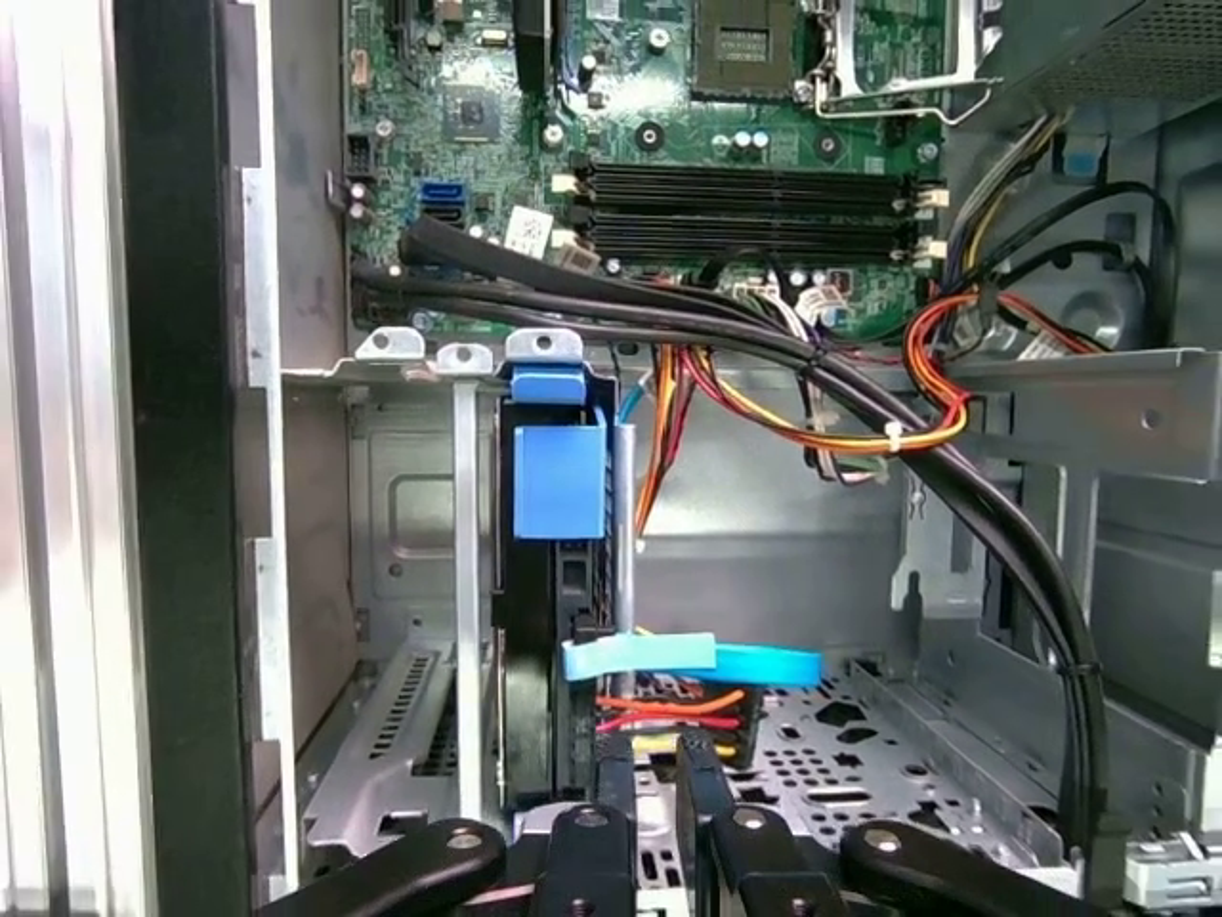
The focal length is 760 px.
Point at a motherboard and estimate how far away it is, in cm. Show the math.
Pixel: (634, 138)
Opposite edges: (346, 97), (924, 180)
Span in pixels = √((924 − 346)² + (180 − 97)²) = 584 px
True span ≈ 23.6 cm
Depth = focal length × true span ÷ span in pixels = 760 × 23.6 ÷ 584 = 30.7 cm
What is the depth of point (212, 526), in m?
0.151
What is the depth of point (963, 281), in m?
0.307
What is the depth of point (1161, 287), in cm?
33.0
